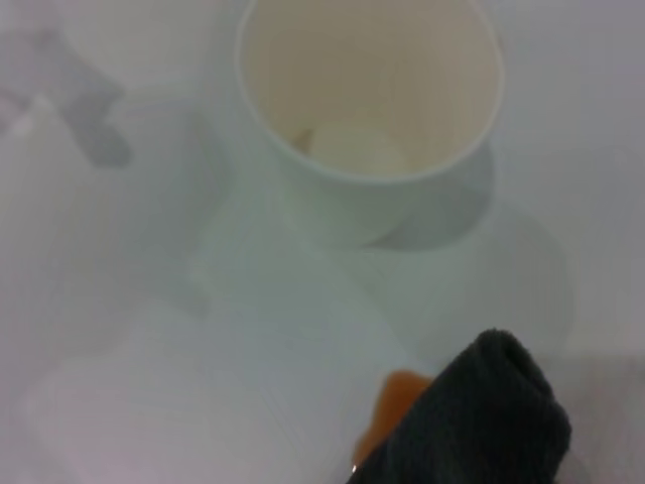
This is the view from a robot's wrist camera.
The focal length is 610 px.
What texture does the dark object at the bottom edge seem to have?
Soft and fuzzy, like fabric
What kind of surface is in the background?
It is a plain, pale surface with soft shadows on it.
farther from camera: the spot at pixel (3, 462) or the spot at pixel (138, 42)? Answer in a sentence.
That's the spot at pixel (138, 42).
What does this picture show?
A blurry view from above of an open white cup, with a dark, fuzzy object and a bit of orange at the bottom edge.
